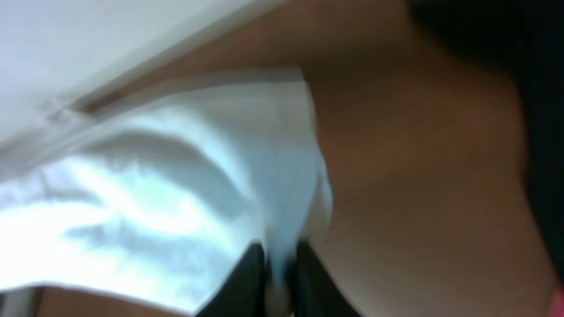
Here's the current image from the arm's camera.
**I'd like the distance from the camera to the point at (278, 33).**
17.6 inches

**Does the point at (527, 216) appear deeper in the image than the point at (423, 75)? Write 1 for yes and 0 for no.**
0

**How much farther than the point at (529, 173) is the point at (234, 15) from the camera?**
7.6 inches

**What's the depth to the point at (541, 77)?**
11.6 inches

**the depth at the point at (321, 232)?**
14.7 inches

